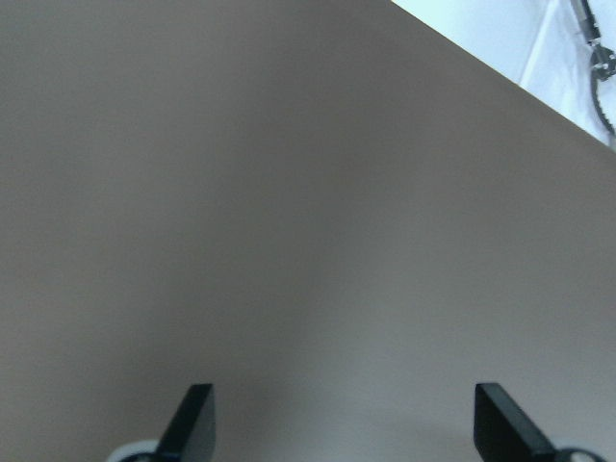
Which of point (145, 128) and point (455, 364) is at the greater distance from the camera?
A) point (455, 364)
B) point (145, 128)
A
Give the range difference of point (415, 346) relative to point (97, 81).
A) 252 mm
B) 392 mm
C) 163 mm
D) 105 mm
D
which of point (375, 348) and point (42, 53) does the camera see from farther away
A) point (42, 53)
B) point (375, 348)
B
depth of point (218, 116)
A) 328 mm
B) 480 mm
A
